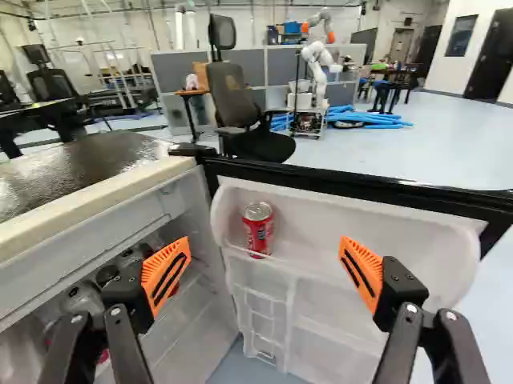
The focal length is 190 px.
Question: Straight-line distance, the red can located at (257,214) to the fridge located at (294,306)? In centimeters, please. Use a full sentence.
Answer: The distance separating the red can located at (257,214) and the fridge located at (294,306) is roughly 23.7cm.

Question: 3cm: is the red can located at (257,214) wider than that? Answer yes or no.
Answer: yes

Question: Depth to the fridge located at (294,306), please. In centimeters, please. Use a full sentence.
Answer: The camera sees the fridge located at (294,306) at a depth of 41.8cm.

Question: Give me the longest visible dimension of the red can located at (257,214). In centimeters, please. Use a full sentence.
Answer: At full length, the red can located at (257,214) measures close to 9.3cm.

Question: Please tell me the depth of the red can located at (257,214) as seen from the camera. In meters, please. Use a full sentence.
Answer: Relative to the camera, the red can located at (257,214) sits at a depth of 0.334m.

